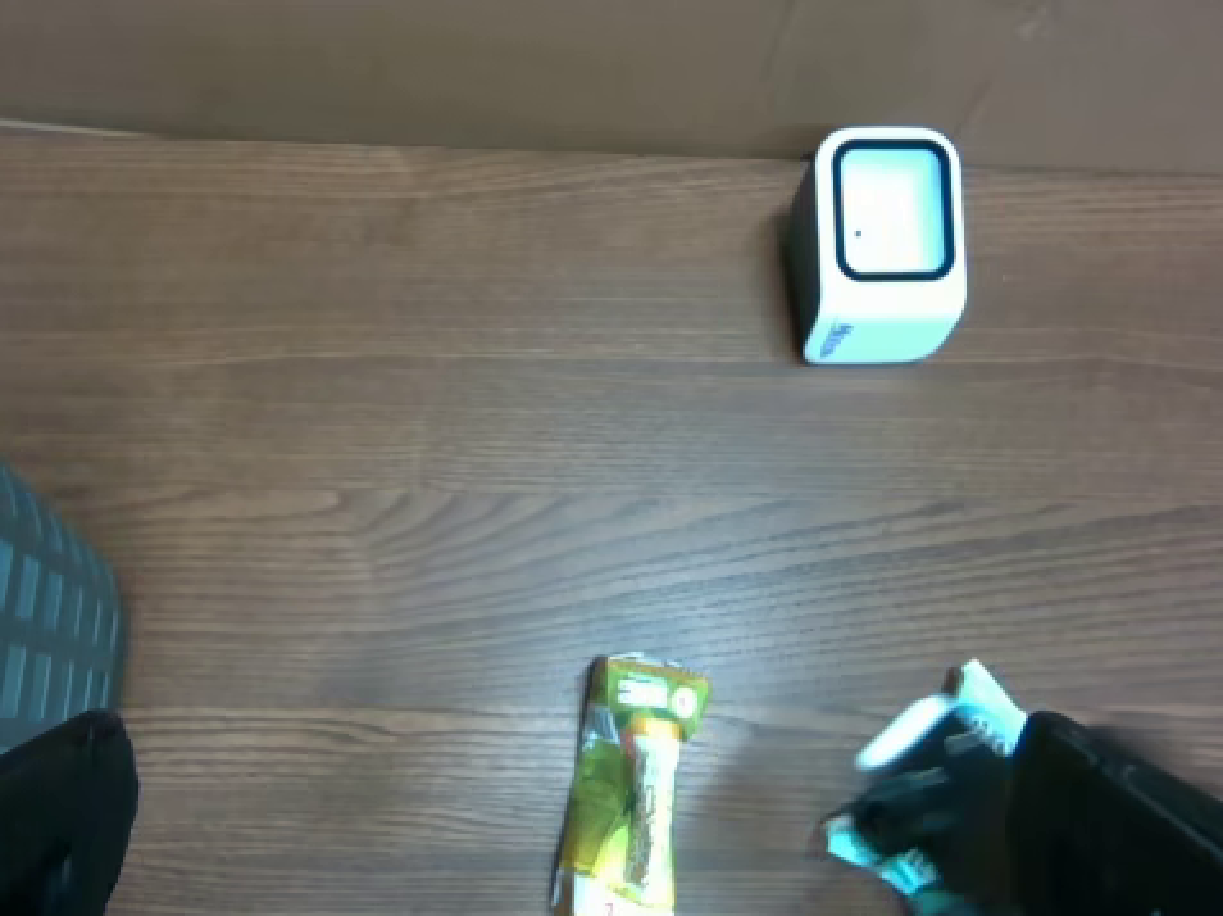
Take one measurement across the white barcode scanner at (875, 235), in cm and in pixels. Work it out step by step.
True span ~ 14.0 cm
Edge pixels: (875, 127), (875, 363)
Span in pixels = 363 - 127 = 236 px
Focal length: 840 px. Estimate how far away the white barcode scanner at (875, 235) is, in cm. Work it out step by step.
Distance = focal length * true span / span in pixels = 840 * 14.0 / 236 = 49.8 cm
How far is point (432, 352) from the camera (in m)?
0.522
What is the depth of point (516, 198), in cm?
56.6
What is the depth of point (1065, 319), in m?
0.558
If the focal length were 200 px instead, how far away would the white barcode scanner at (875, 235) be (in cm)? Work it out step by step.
Distance = focal length * true span / span in pixels = 200 * 14.0 / 236 = 11.9 cm
